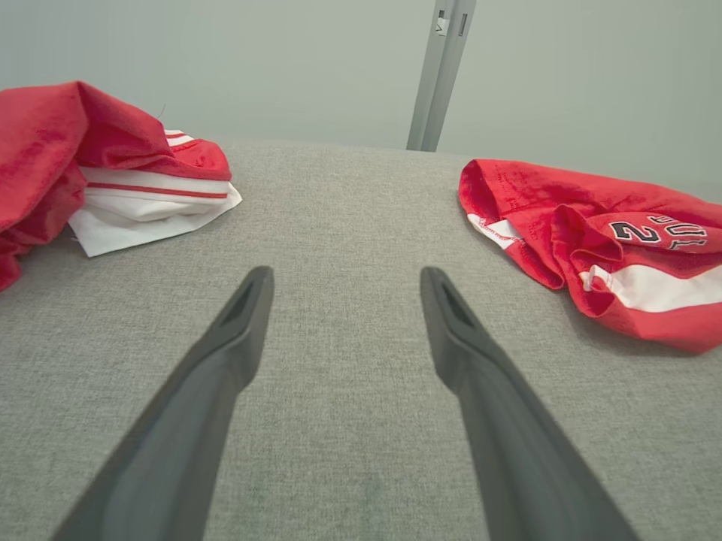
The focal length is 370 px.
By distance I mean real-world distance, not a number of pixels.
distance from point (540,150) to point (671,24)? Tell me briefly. My estimate is 0.266 meters.
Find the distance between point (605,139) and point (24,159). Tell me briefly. Close to 0.842 meters.
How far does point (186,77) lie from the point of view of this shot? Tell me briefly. It's roughly 0.569 meters from the lens.
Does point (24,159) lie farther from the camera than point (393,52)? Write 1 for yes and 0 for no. 0
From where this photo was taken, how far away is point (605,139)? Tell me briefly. Somewhere near 0.697 meters.
